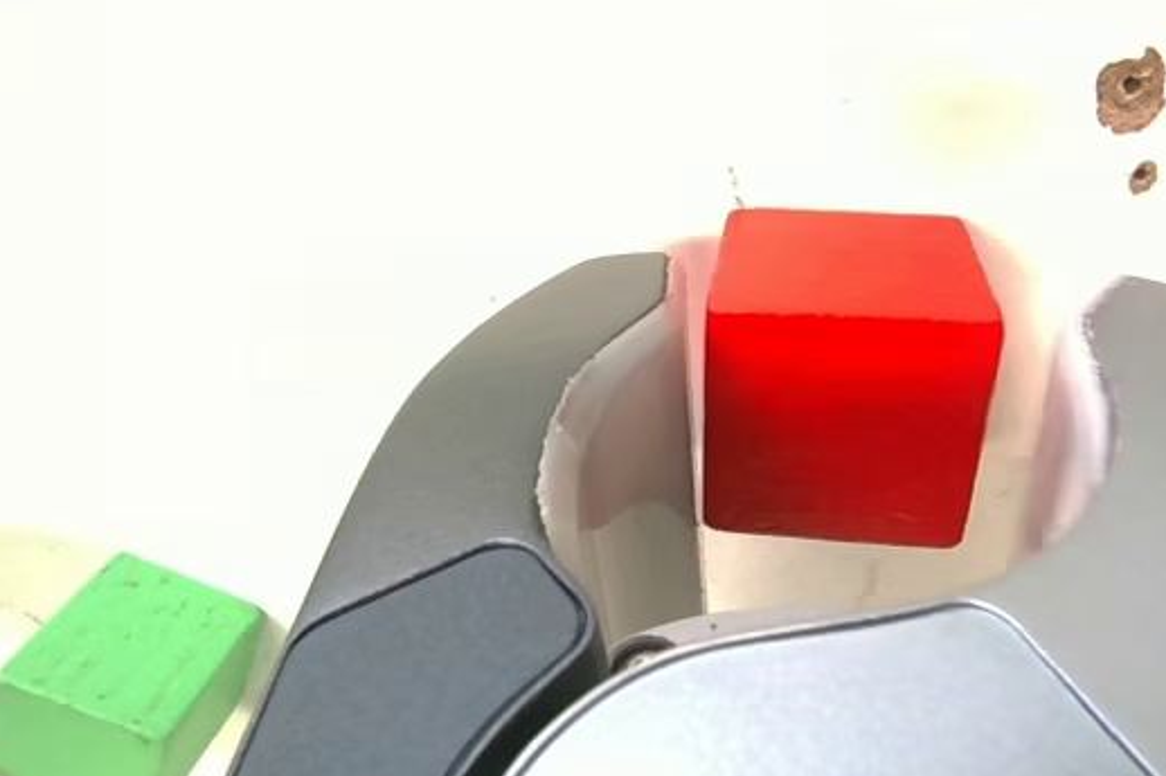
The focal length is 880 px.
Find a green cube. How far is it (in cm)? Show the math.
Position in the image: (113, 698)
Edges: (22, 648), (218, 728)
Apparent size = sqrt((218 - 22)^2 + (728 - 648)^2) = 212 px
True size: about 4.7 cm
Distance from the camera = focal length * true size / apparent size = 880 * 4.7 / 212 = 19.5 cm
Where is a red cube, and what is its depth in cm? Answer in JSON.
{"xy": [854, 322], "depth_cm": 11.8}
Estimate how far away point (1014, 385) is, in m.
0.16
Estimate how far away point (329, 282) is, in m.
0.17
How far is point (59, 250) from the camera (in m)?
0.18
